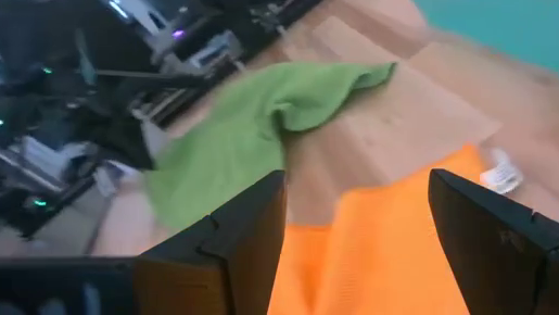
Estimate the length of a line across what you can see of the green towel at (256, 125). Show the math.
Real size ≈ 29.4 cm
Edge pixels: (155, 212), (329, 64)
Apparent size = √((329 - 155)² + (212 - 64)²) = 228 px
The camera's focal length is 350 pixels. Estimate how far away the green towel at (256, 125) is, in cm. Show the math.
Depth = focal length × real size / apparent size = 350 × 29.4 / 228 = 45.1 cm
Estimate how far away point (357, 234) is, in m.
0.248
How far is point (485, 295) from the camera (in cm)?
7.7
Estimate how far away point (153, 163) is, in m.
0.508
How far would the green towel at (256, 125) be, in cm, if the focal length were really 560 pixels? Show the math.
Depth = focal length × real size / apparent size = 560 × 29.4 / 228 = 72.2 cm
